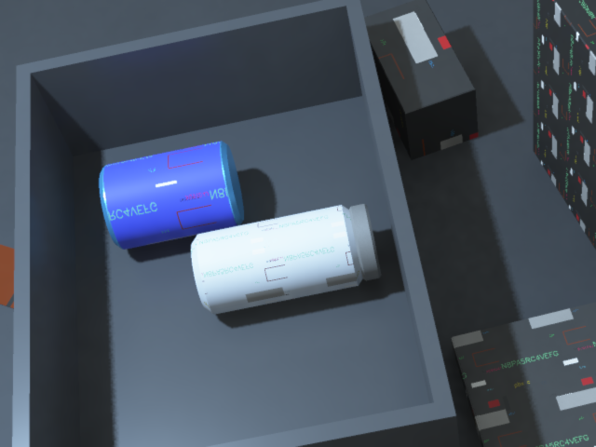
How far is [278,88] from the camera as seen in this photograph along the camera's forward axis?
107.2 centimetres

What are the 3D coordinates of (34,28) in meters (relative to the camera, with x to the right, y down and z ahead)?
(-0.271, -0.201, 1.222)

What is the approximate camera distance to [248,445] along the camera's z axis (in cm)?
78.6

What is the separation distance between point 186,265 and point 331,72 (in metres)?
0.22

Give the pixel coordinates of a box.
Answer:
[421, 79]

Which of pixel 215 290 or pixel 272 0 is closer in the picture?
pixel 215 290

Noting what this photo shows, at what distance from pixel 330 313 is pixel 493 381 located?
0.15m

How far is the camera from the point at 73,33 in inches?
47.57

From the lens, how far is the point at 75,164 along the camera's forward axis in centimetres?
110.5

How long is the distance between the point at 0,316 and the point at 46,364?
0.504ft

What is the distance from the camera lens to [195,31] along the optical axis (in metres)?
1.01

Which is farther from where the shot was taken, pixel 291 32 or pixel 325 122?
pixel 325 122

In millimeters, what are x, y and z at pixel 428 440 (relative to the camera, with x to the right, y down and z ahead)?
(88, 146, 799)

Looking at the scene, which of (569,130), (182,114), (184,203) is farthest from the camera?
(182,114)

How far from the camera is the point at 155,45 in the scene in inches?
39.78

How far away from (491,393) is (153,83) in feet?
1.32

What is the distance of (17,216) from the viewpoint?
0.93m

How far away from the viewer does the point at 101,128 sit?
108.5 cm
